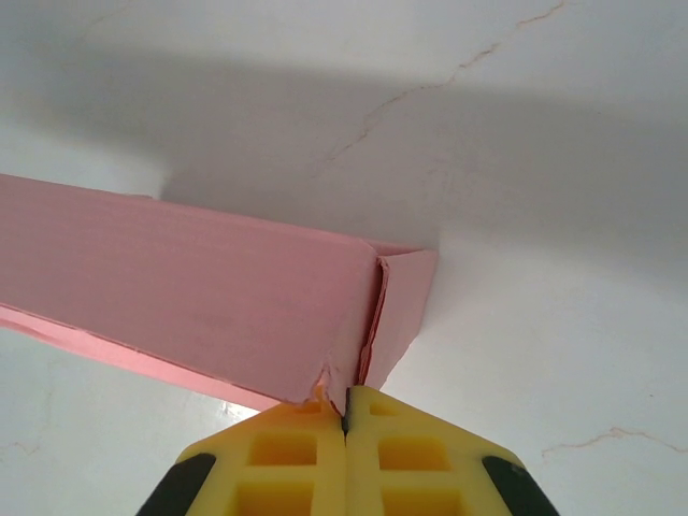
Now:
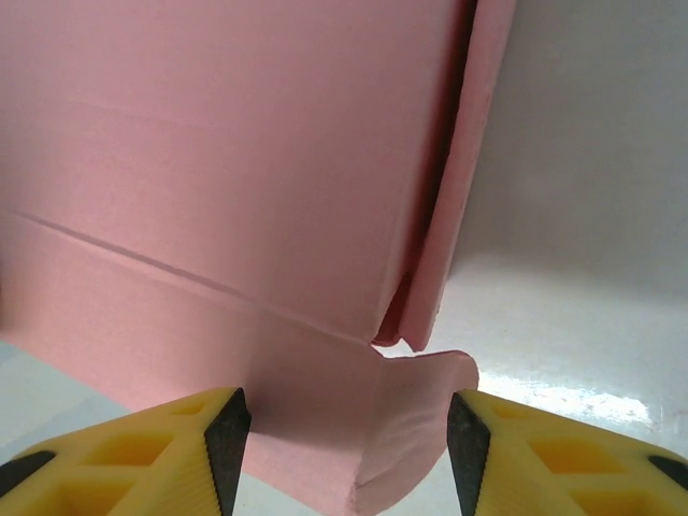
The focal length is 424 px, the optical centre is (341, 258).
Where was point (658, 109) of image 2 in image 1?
[597, 251]
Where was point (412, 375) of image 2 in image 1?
moved
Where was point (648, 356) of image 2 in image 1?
[555, 401]
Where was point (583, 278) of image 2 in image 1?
[530, 339]
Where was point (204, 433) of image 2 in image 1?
on the gripper
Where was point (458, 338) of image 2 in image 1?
[436, 359]
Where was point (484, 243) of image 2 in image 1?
[476, 298]
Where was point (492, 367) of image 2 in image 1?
[454, 386]
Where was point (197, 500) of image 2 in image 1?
on the gripper
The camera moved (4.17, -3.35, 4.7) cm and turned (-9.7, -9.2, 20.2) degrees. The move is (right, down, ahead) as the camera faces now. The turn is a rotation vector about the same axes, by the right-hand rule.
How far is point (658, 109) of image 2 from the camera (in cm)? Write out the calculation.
Same point in image 1: (597, 251)
Lens distortion: small
Corrected for the turn = (597, 251) rotated by (9.7, 9.2, -20.2) degrees = (676, 58)
Shift in y = 58 − 109 = -51 px
Pixels from centre = 58 − 258 = -200 px
Depth = (focal length × move down − pixels from centre × move ahead) ÷ shift = (424 × (-3.35) − (-200) × 4.7) ÷ (-51) = (-1420.4 − (-940)) ÷ (-51) = -480.4 ÷ (-51) = 9.4 cm
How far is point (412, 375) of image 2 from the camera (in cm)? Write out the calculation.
Same point in image 1: it moved, so can't triangulate
Estimated depth ≈ 8.7 cm
